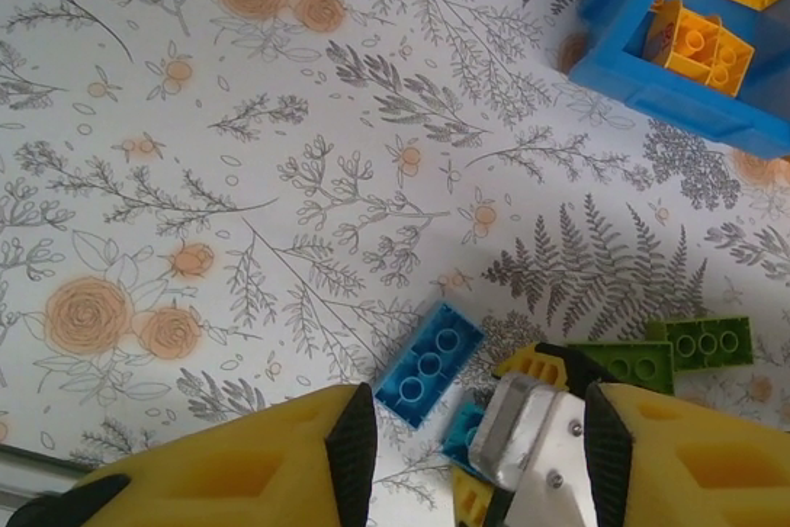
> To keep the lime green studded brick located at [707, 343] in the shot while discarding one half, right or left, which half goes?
left
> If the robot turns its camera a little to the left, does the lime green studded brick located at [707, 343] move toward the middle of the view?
no
